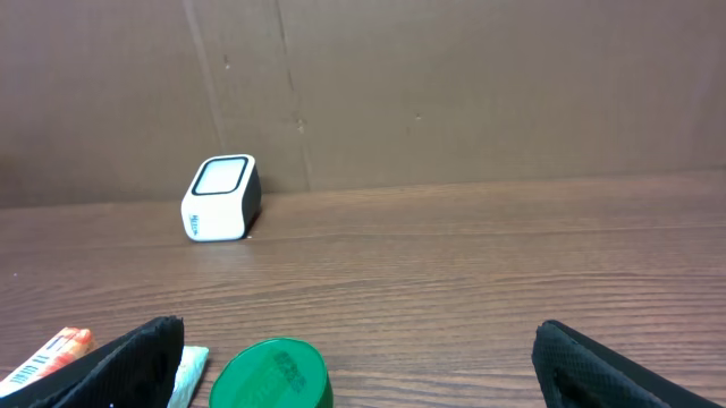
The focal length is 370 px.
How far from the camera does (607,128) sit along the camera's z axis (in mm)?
553

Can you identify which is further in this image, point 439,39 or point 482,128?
point 482,128

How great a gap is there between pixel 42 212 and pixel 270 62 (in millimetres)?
545

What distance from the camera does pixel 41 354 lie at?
28.2 centimetres

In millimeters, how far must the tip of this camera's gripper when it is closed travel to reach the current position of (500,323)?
278

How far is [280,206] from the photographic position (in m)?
0.606

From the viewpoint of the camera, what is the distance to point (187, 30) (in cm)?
56.2

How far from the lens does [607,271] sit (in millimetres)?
379

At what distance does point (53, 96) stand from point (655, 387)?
0.851 m

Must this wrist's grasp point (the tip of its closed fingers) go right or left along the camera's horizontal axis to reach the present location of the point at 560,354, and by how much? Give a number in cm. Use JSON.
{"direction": "right", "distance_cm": 4.6}

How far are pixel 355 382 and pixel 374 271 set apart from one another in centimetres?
14.6

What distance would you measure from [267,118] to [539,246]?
1.466 feet

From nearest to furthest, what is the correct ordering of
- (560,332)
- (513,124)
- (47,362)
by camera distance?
(560,332)
(47,362)
(513,124)

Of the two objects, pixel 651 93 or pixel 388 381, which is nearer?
pixel 388 381

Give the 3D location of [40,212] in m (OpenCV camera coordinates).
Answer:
(-0.616, 0.019, 0.703)

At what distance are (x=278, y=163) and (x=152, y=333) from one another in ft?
1.876

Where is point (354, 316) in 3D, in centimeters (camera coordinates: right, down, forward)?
(-0.5, 11.1, 35.9)

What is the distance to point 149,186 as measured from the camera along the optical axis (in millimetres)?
692

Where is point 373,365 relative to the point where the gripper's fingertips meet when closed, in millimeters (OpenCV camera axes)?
(12, 100, 210)

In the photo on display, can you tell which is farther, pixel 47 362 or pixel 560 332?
pixel 47 362

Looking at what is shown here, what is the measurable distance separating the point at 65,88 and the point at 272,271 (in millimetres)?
527

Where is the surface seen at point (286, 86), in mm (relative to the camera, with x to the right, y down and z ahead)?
(-116, -183, 581)

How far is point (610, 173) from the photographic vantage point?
58.2 cm

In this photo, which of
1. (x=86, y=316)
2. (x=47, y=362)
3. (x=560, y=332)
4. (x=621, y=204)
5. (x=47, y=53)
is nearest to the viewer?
(x=560, y=332)

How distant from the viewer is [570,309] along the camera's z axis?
0.336 m

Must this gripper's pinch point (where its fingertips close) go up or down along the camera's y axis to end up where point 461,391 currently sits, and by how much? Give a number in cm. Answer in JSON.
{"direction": "down", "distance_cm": 10.7}

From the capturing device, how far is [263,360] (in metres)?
0.218
